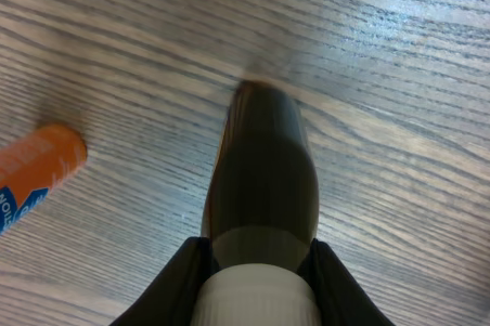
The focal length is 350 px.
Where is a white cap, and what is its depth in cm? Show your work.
Position in the image: (255, 294)
Opposite edges: (198, 295), (313, 295)
Size in pixels = 313 − 198 = 115 px
True size ≈ 2.3 cm
Distance = focal length × true size ÷ size in pixels = 350 × 2.3 ÷ 115 = 7.0 cm
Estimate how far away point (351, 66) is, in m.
0.148
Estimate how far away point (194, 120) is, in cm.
16.4
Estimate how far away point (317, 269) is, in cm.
7.6
